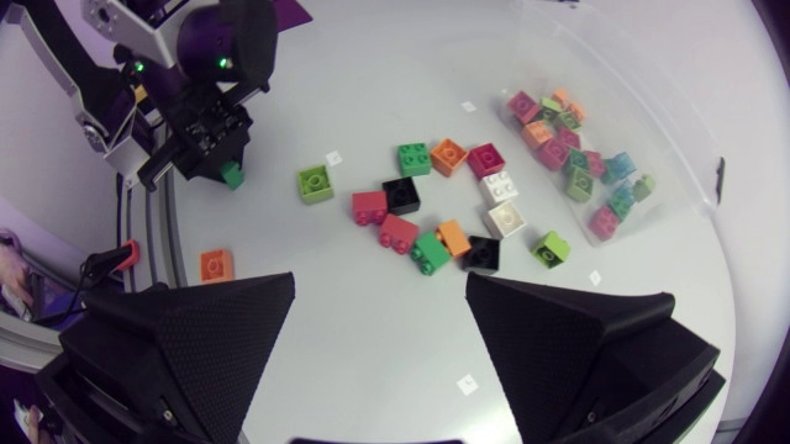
<question>is the orange brick at x=448, y=154 less than 2 cm across
Write 1 for yes and 0 for no.</question>
<answer>0</answer>
<question>To put the orange brick at x=448, y=154 at the lime green brick at x=552, y=248, which way in the frame must it move? Answer with up or down.</question>
<answer>Down.</answer>
<question>How do I get the lime green brick at x=552, y=248 to the location of the pink brick at x=486, y=162? Answer in camera directions: left/right, up/down, forward/back.</question>
<answer>Left 5.2 cm; up 9.2 cm; forward 5.6 cm.</answer>
